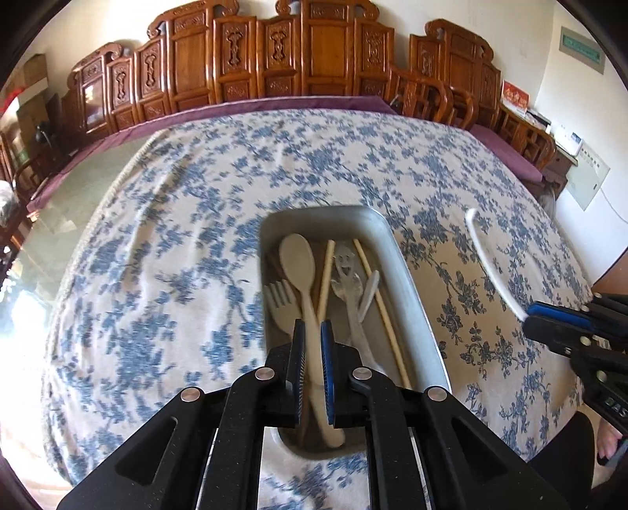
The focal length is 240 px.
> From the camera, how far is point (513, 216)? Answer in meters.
0.345
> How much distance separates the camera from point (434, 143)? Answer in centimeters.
48.5
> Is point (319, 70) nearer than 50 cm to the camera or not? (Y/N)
N
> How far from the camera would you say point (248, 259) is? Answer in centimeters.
25.9
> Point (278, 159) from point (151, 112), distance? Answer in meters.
1.200
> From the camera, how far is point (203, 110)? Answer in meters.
0.899
